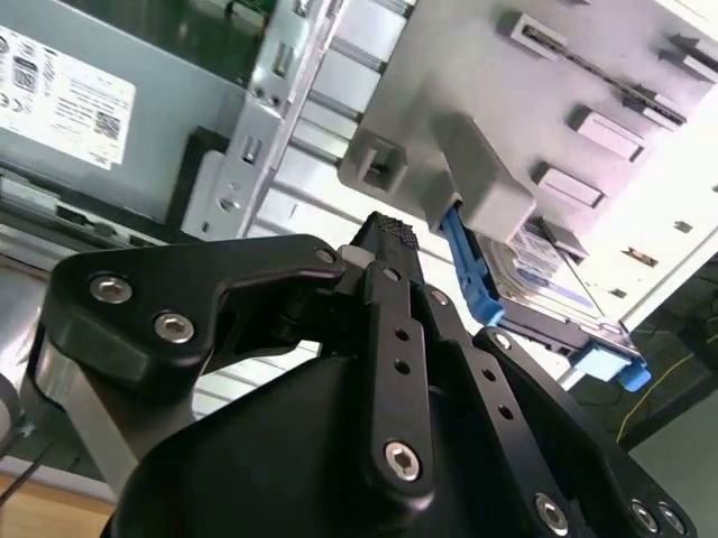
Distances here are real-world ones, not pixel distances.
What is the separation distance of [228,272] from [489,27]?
0.957ft

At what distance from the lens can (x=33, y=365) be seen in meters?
0.077

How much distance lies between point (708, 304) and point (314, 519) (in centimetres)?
175.1

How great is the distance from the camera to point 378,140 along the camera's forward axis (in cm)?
33.3

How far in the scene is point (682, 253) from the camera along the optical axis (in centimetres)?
40.1

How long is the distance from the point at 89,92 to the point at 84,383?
0.163 m

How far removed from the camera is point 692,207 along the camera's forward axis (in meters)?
0.377

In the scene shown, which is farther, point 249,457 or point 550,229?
point 550,229

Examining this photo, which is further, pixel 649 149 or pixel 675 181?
pixel 675 181

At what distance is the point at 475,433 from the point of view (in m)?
0.081

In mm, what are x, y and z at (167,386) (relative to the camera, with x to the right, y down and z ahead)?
(-29, 18, 68)

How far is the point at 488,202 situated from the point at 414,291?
0.111 m

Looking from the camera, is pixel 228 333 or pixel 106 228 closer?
pixel 228 333

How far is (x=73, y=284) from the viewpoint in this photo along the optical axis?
0.228 ft

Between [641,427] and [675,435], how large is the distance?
0.369 feet

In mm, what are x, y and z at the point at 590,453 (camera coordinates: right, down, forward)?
(48, 38, 90)

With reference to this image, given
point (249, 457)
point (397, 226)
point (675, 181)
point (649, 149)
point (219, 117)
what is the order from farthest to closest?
point (675, 181) → point (649, 149) → point (219, 117) → point (397, 226) → point (249, 457)

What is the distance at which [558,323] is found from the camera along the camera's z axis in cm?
24.8

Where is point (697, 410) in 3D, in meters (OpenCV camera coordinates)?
(1.267, 0.536, 1.637)

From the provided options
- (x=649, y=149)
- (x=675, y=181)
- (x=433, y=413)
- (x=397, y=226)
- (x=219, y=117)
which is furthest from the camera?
(x=675, y=181)

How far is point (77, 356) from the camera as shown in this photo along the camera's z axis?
0.224 ft

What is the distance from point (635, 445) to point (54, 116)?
2.205 meters

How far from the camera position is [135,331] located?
6.7 centimetres
